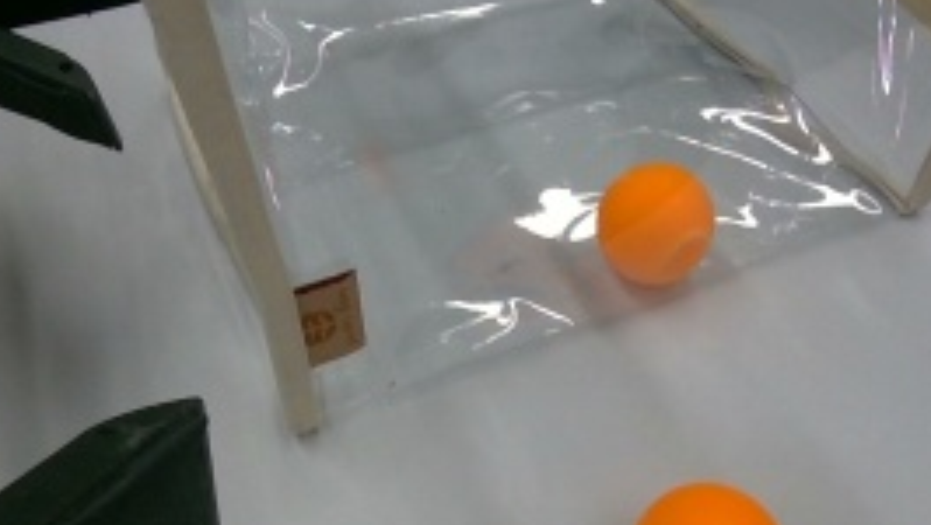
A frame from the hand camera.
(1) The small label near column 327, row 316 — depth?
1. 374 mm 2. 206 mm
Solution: 2
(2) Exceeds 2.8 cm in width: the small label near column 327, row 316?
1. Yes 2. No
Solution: 2
